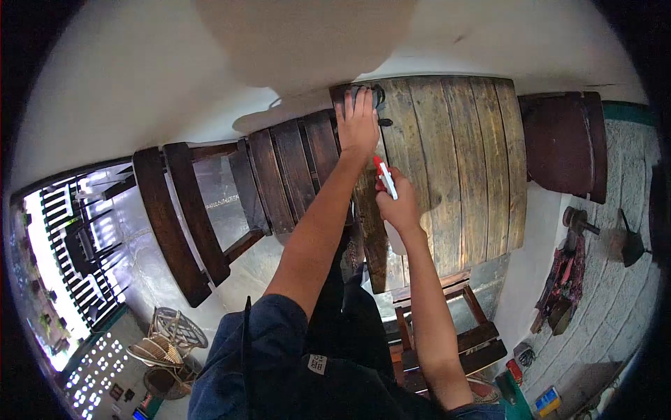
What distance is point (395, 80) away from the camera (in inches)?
17.72

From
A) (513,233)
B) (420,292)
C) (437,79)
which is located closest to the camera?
(420,292)

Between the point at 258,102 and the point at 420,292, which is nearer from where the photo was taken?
the point at 420,292

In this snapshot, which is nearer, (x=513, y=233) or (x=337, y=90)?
(x=337, y=90)

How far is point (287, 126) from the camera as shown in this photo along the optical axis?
2.481ft

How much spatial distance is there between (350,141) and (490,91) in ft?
1.559

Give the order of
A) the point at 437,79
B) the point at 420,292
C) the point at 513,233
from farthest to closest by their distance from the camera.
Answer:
the point at 513,233 → the point at 437,79 → the point at 420,292

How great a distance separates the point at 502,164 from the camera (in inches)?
19.88

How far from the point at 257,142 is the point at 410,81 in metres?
0.613

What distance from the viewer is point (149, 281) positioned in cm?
158.9

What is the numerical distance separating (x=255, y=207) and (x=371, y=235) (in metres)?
0.550

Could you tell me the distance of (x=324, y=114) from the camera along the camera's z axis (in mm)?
739

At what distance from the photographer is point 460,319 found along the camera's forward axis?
1.565 metres

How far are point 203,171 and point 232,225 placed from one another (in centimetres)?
41.2

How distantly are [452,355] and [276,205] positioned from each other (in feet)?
2.615

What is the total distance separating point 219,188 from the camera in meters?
1.233

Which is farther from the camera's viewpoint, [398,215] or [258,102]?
[258,102]

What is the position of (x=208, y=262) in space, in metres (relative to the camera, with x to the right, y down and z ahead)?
(-0.407, 0.154, 0.564)

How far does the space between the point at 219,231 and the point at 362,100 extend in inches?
51.37

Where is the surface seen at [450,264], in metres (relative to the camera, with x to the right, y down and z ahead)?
(0.356, 0.162, 0.604)

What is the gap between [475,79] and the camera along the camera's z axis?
17.11 inches

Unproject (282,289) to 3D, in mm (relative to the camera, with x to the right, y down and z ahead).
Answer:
(-68, 92, 242)

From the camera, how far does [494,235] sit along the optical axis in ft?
1.892
